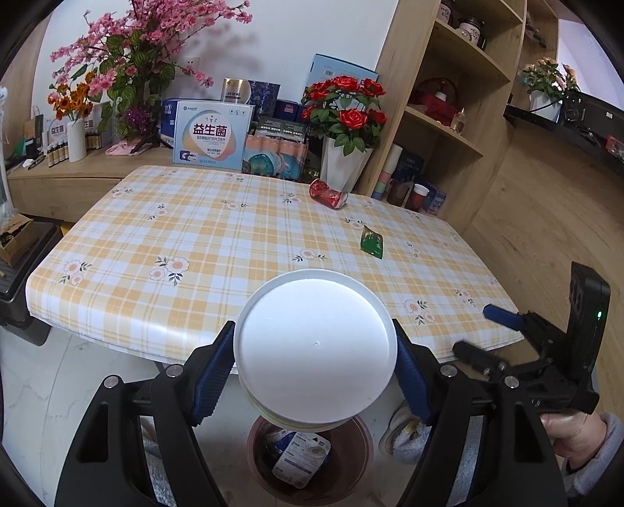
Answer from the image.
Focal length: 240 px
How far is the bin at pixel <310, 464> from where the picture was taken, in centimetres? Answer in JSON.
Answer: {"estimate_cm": 45.3}
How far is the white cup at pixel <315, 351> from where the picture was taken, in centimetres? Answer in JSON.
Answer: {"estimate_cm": 9.5}
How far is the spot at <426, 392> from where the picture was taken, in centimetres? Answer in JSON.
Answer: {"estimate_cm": 6.6}
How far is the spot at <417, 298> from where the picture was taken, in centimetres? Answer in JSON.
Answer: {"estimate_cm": 45.0}
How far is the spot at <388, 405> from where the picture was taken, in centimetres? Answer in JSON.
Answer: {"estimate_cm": 72.7}
